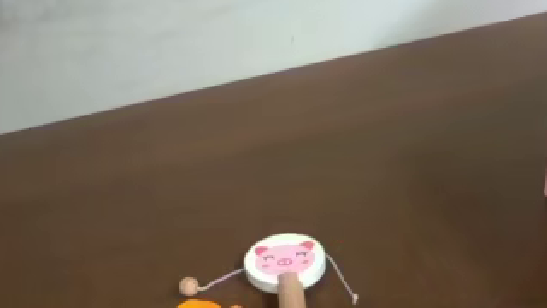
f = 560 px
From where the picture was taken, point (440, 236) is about 36.8 cm away.
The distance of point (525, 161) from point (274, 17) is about 29.5 cm.
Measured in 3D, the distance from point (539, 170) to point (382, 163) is 10.4 cm.
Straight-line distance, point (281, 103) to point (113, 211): 21.0 cm.
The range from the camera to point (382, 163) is 45.0 cm.
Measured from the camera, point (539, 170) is 41.5 cm away.
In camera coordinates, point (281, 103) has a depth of 56.6 cm.
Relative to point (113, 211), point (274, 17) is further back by 16.7 cm.
